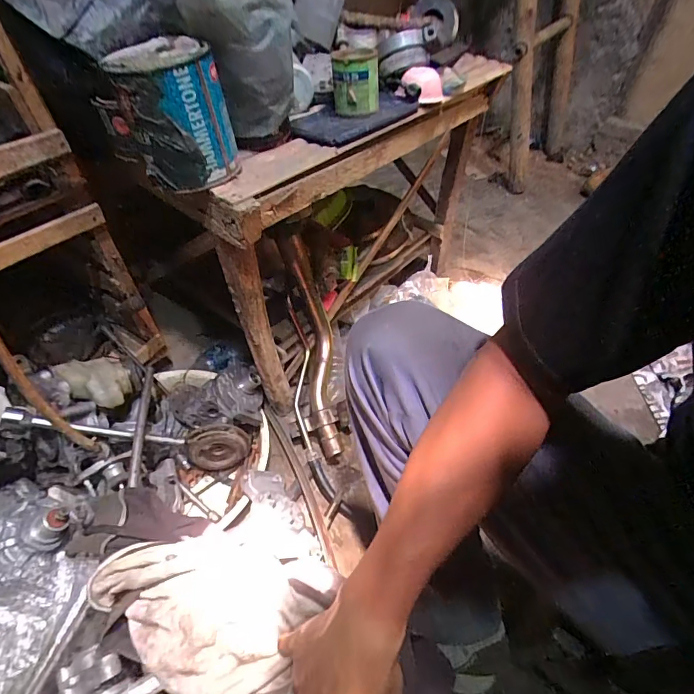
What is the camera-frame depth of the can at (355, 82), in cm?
61.7
